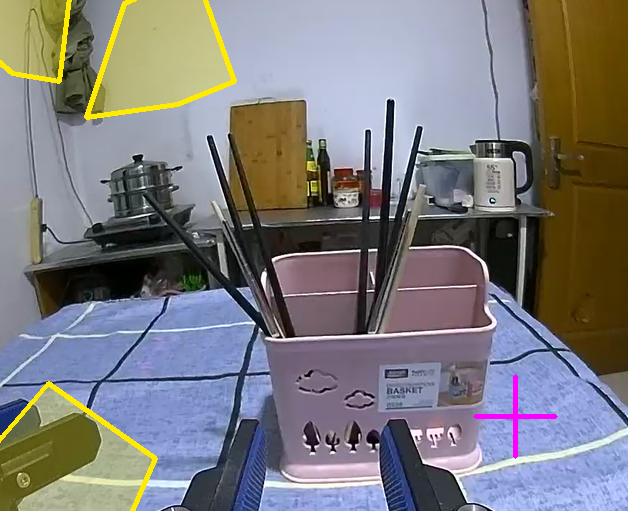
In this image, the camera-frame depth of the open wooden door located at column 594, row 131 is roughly 4.4ft.
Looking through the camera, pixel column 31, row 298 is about 4.4ft away.
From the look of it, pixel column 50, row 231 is 4.9ft from the camera.
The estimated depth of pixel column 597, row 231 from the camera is 4.7ft.
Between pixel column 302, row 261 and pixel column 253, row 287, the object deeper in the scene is pixel column 302, row 261.
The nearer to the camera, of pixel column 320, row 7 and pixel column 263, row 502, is pixel column 263, row 502.
